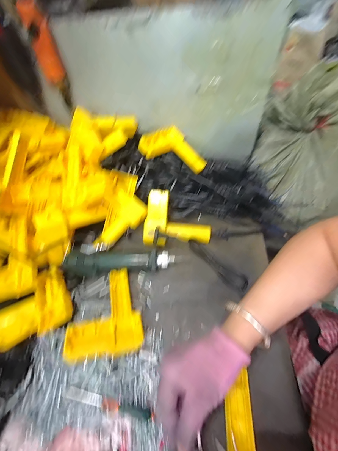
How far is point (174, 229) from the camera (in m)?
0.426
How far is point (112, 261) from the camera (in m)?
0.399
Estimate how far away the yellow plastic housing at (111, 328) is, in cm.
35.2
